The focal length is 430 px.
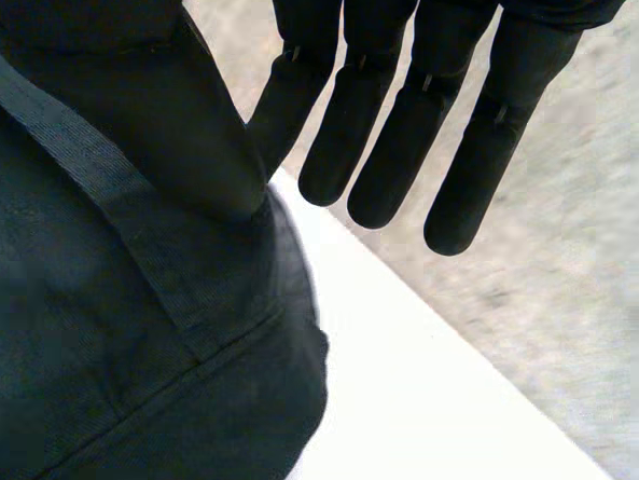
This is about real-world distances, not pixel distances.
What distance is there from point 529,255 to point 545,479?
0.243 m

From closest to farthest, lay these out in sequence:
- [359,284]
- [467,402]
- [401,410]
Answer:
1. [401,410]
2. [467,402]
3. [359,284]

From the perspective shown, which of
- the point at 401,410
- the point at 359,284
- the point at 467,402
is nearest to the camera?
the point at 401,410

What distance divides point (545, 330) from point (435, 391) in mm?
201

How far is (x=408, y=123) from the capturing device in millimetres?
141

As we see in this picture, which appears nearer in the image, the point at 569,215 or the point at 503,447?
the point at 503,447

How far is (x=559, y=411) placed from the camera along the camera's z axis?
50.0 cm

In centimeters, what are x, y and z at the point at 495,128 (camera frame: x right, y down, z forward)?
(5.2, -3.3, 12.5)

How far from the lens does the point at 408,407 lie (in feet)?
1.122

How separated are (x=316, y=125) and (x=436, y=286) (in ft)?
0.988

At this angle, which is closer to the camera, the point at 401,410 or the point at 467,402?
the point at 401,410

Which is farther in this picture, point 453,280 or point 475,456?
point 453,280

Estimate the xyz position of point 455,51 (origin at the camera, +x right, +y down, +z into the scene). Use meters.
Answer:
(0.041, -0.056, 0.127)

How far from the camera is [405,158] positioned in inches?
5.61

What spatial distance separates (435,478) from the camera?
289 millimetres

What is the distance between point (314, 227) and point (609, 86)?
1.224 ft

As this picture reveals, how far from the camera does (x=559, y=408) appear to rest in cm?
50.0

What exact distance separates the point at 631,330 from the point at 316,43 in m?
0.498

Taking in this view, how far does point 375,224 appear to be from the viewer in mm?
146

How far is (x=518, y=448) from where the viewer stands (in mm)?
397

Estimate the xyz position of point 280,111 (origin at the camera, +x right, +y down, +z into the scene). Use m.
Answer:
(-0.013, -0.043, 0.141)

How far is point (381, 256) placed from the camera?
611mm

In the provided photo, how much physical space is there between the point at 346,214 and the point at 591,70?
346mm
